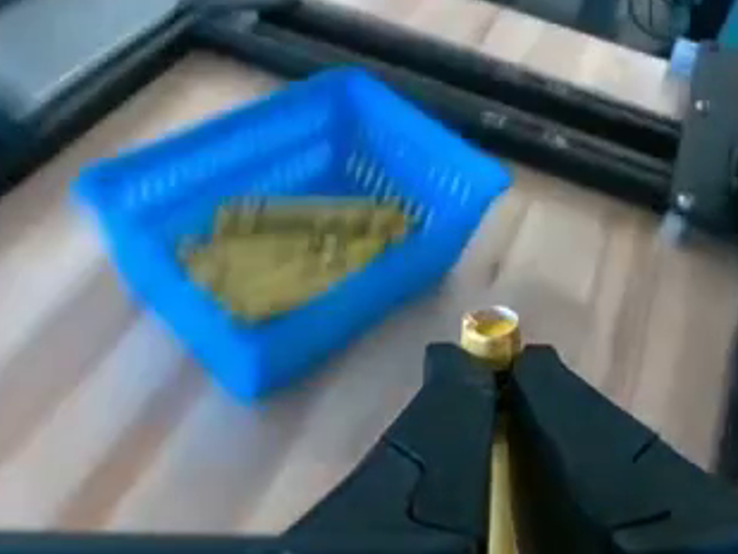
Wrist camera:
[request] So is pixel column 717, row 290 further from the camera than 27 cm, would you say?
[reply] yes
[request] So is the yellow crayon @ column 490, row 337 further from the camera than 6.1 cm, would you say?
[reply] yes
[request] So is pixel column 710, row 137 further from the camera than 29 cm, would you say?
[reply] yes
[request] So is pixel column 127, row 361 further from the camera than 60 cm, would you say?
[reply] no
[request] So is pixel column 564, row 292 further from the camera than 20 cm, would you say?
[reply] yes
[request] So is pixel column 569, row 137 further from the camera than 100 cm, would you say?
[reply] no
